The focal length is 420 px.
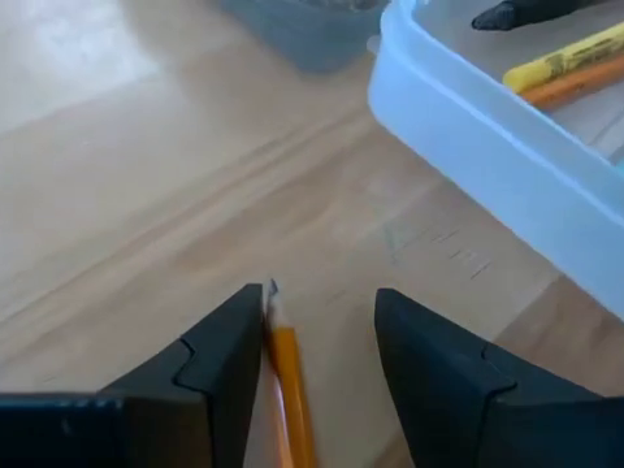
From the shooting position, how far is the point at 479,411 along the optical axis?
0.06m

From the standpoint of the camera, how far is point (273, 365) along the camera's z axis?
0.11 m

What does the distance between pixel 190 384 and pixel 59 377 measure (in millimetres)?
67

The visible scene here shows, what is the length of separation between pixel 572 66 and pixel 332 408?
15.0cm

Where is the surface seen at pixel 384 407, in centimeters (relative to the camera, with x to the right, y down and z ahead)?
(1.9, 4.6, 11.2)

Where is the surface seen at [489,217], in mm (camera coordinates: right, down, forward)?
(59, -5, 145)

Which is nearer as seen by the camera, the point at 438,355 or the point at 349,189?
the point at 438,355

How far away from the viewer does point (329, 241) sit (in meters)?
0.13

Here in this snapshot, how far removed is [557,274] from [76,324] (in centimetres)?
14.6

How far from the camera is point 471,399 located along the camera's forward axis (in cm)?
6.4

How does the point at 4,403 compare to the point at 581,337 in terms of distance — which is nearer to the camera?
the point at 4,403

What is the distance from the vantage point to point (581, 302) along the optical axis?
13.6 cm

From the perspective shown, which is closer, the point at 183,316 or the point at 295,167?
the point at 183,316

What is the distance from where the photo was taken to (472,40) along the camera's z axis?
0.17 meters

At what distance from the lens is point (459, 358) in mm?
71

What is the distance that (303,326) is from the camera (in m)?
0.12

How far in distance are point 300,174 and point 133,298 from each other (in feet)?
0.21

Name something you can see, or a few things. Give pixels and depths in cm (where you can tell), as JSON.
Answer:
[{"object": "yellow pen", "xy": [596, 48], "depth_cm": 16.3}, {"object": "black marker", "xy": [524, 13]}, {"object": "wooden table", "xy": [50, 195]}, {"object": "supply box", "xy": [518, 195]}, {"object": "orange pencil", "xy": [284, 377], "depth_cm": 10.8}]
